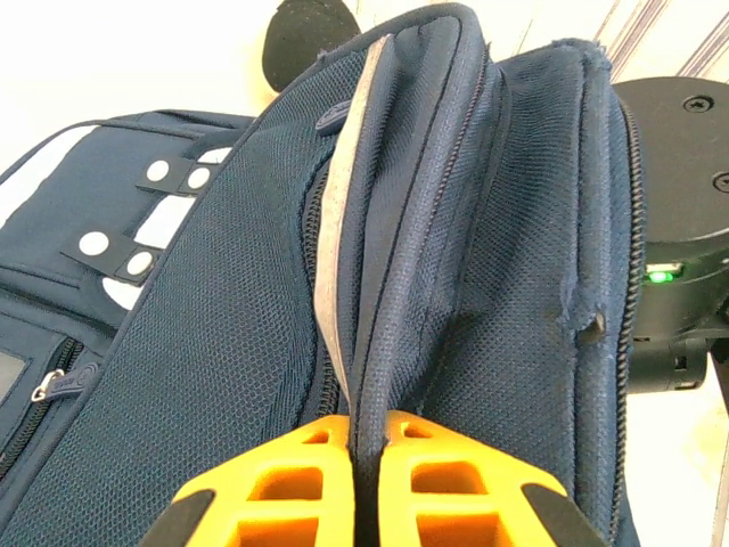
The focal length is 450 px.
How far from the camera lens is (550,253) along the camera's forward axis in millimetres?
88

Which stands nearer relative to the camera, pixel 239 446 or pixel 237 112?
pixel 239 446

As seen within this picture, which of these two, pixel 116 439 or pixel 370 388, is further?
pixel 116 439

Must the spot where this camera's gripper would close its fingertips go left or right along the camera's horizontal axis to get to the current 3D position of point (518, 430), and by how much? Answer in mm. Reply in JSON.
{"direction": "right", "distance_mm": 28}

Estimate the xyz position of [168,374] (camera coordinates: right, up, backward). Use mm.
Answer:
(-54, -29, -124)

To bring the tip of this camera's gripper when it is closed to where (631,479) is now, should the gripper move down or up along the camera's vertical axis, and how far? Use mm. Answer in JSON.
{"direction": "down", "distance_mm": 112}

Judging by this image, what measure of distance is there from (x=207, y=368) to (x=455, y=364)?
67mm

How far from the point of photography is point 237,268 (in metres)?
0.128

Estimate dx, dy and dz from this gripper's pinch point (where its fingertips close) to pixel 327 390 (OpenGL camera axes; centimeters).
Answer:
(-0.8, 0.6, -1.1)

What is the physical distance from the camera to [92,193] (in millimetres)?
276

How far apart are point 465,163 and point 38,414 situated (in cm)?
23.1

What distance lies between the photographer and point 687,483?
311 mm

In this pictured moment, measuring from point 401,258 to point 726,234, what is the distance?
0.076m

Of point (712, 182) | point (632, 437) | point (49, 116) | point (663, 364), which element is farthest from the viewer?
point (49, 116)

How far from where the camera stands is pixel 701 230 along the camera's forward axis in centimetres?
9.9

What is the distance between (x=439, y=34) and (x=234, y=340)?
0.093 meters

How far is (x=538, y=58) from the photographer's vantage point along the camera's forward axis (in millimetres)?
113

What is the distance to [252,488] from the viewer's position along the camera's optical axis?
6.4 centimetres

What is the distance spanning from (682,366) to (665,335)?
3.6cm

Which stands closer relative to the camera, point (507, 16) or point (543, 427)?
point (543, 427)

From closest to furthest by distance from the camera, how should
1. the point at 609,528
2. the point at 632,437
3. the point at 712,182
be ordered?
the point at 609,528 → the point at 712,182 → the point at 632,437

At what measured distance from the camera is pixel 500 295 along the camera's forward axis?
0.303ft

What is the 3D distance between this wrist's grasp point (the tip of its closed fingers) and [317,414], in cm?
1.5

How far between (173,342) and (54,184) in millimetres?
224

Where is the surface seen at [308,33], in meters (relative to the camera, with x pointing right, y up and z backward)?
(-0.046, 0.212, -0.394)

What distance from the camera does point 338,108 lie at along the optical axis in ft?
0.419

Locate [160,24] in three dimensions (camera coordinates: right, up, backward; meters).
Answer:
(-0.231, 0.284, -0.507)
